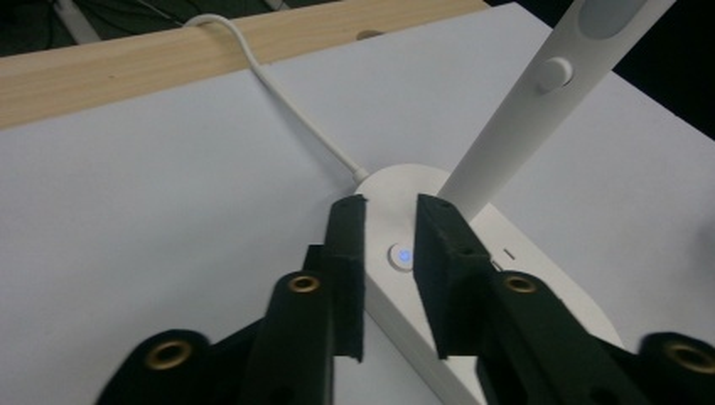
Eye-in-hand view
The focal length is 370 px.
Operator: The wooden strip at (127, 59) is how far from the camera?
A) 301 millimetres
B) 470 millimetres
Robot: A)
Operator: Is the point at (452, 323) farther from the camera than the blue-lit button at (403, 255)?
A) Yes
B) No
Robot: B)
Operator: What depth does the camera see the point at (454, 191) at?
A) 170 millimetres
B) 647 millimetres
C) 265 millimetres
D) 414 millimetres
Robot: A)
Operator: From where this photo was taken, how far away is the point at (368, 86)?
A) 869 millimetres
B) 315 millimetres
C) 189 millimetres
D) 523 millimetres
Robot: B)
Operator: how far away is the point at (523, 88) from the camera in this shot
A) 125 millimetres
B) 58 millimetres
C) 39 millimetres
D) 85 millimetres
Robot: A)
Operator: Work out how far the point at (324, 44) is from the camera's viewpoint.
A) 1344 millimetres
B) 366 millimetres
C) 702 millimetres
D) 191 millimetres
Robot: B)
